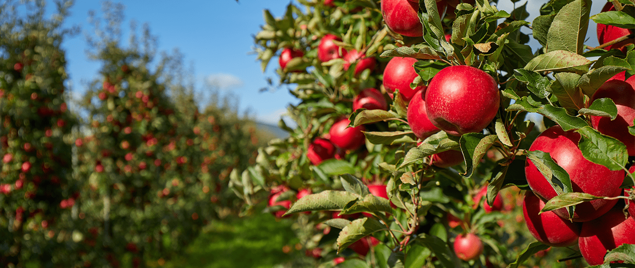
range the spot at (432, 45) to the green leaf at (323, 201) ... 18.8 cm
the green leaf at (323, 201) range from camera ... 44.8 cm
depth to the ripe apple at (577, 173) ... 32.6 cm
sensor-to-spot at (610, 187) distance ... 31.9 cm
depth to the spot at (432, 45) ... 37.9 cm
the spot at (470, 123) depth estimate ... 35.7 cm
